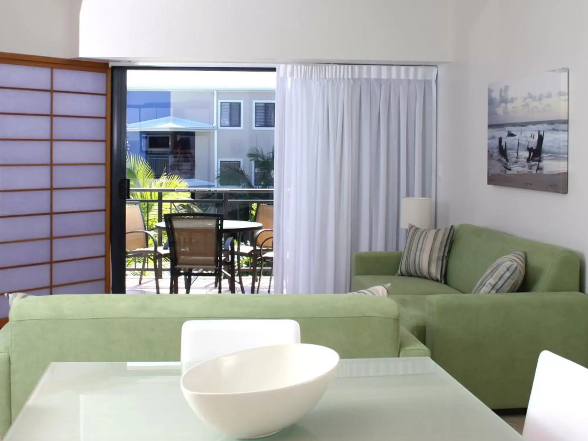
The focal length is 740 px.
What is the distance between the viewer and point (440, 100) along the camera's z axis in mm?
6121

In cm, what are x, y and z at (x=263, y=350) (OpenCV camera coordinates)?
(-7, 32, 180)

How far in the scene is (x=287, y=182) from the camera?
6.19 m

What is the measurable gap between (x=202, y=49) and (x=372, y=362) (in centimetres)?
409

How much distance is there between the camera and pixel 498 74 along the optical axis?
4.91 m

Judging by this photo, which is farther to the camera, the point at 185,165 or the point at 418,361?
the point at 185,165

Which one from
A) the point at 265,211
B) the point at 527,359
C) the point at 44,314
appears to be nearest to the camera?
the point at 44,314

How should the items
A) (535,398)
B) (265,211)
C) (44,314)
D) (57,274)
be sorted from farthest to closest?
(265,211)
(57,274)
(44,314)
(535,398)

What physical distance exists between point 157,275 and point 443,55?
3150mm

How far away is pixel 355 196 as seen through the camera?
20.4ft

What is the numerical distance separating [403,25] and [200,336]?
167 inches

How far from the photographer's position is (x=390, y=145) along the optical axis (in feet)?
20.3

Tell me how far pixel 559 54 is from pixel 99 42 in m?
3.36

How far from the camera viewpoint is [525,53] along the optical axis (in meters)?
4.52

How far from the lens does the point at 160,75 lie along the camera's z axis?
278 inches

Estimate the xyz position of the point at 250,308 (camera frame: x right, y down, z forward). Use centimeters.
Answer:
(-16, 32, 268)

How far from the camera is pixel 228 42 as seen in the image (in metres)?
5.69

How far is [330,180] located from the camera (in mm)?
6151

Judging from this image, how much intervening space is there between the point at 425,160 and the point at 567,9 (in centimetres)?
234

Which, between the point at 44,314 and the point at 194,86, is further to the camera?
the point at 194,86

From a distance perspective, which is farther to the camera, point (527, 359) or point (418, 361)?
point (527, 359)

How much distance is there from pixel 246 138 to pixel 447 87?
223 centimetres

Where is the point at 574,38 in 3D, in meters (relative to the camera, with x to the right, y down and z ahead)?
(1.48, -0.96, 3.95)
